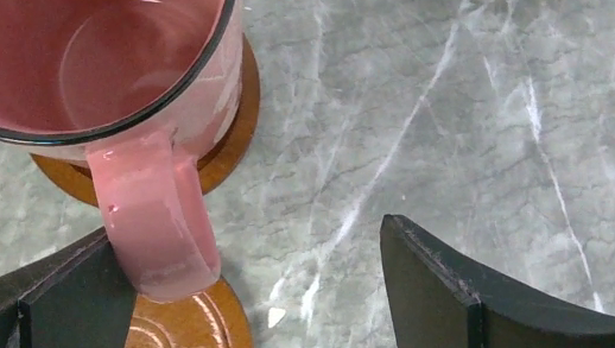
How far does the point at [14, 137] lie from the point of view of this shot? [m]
Around 0.108 m.
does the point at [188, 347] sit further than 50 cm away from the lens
nope
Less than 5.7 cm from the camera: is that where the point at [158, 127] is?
nope
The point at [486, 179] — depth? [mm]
I'd estimate 256 mm.
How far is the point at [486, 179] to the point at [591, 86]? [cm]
~7.6 cm
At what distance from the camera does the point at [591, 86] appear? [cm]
It's 26.7 cm away.
